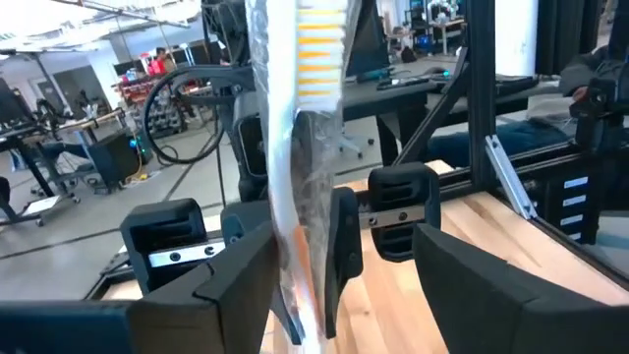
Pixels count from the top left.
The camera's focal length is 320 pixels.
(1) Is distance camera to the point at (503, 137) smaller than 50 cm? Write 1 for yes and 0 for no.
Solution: 0
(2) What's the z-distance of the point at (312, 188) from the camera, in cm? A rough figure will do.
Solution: approx. 10 cm
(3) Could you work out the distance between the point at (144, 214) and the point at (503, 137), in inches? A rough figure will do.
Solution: approx. 42 in
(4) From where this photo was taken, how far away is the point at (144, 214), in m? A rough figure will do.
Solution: approx. 0.18 m
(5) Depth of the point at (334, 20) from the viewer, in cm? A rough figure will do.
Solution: approx. 9 cm
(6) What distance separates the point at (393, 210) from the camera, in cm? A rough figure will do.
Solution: approx. 20 cm
